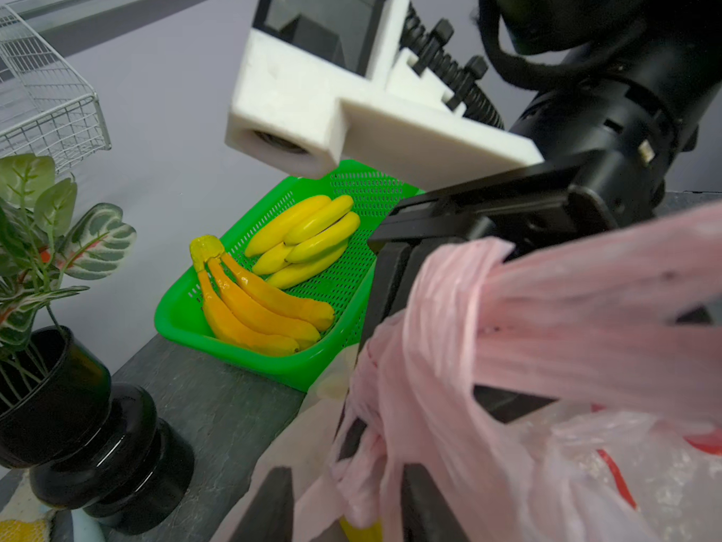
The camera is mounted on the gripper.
Question: The point at <279, 132> nearer to the lens than the point at <215, 353>? Answer yes or no.
Answer: Yes.

Question: Determine the distance from the point at <215, 353> to the point at <279, 132>.
Answer: 29.5 cm.

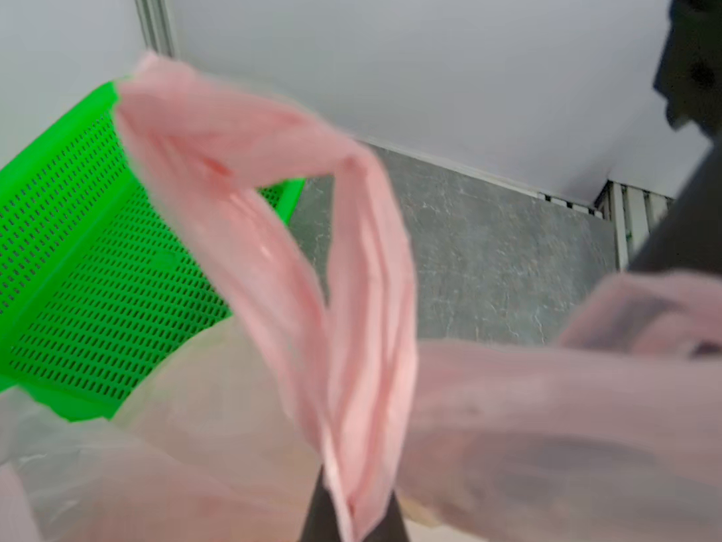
Question: The point at <32, 165> nearer to the lens than the point at <32, 135>? Answer yes or no.
Answer: Yes.

Question: Determine the distance from the point at <32, 135> to the point at <500, 304>.
Answer: 62.3 cm.

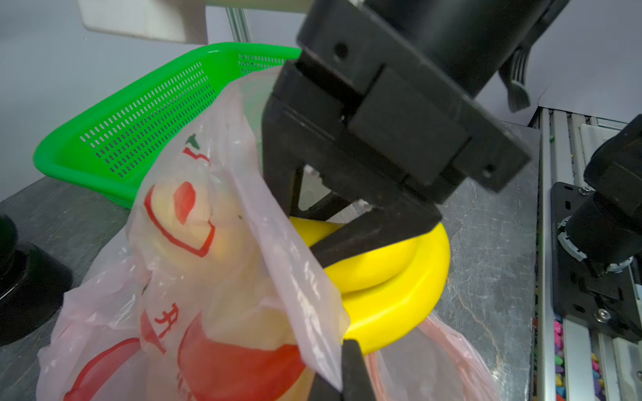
Question: The point at <304, 331> nearer to the lens than the point at <571, 207>? Answer yes or no.
Answer: Yes.

Question: Determine the distance from the point at <625, 6> to the point at <304, 331>.
Answer: 64.2 cm.

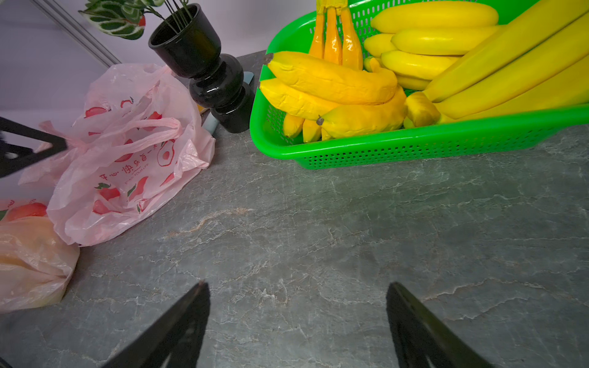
Question: The point at <88, 237> nearer to the lens than the point at <522, 20>? Answer yes or no.
Answer: No.

Question: Determine the distance from the point at <344, 281> to the point at <121, 58>.
Answer: 90.9 cm.

